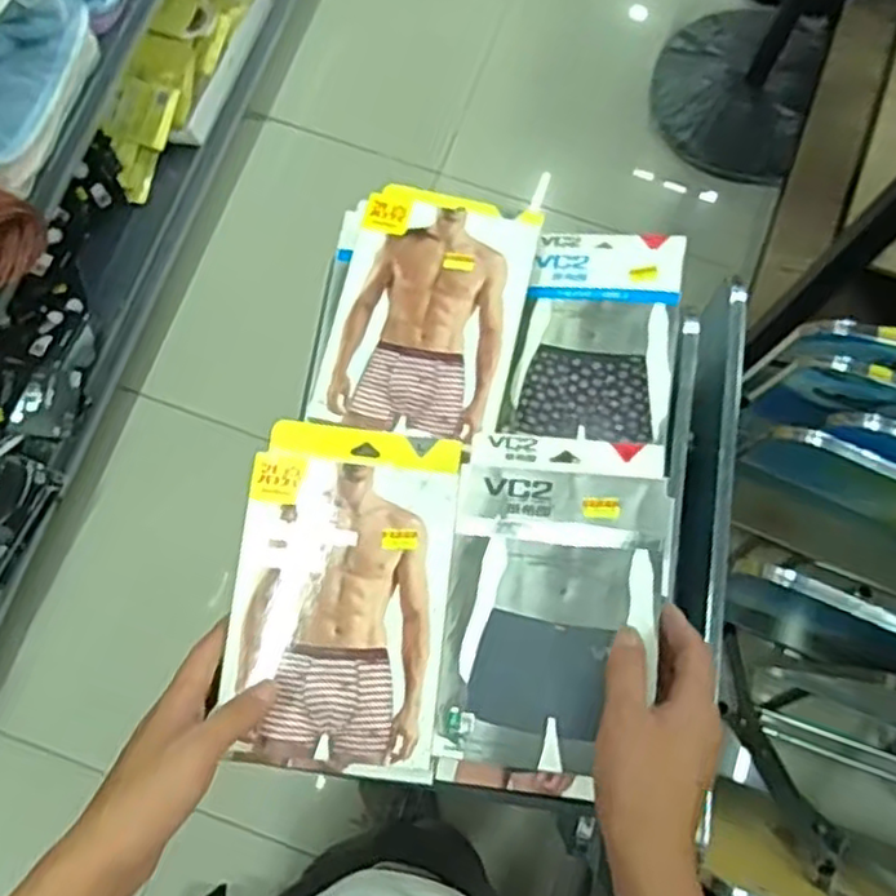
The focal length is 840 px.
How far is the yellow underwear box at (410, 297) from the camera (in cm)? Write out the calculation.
Endpoints: (444, 194), (399, 433)
Actual size ≈ 17.9 cm
Size in pixels = sqrt((444 - 399)^2 + (433 - 194)^2) = 243 px
Depth = focal length * actual size / size in pixels = 840 * 17.9 / 243 = 61.9 cm
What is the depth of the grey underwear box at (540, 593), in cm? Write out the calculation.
Endpoints: (574, 440), (531, 793)
Actual size ≈ 22.7 cm
Size in pixels = sqrt((574 - 531)^2 + (793 - 440)^2) = 356 px
Depth = focal length * actual size / size in pixels = 840 * 22.7 / 356 = 53.6 cm
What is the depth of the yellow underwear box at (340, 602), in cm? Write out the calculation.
Endpoints: (359, 430), (322, 771)
Actual size ≈ 22.0 cm
Size in pixels = sqrt((359 - 322)^2 + (771 - 430)^2) = 343 px
Depth = focal length * actual size / size in pixels = 840 * 22.0 / 343 = 53.9 cm
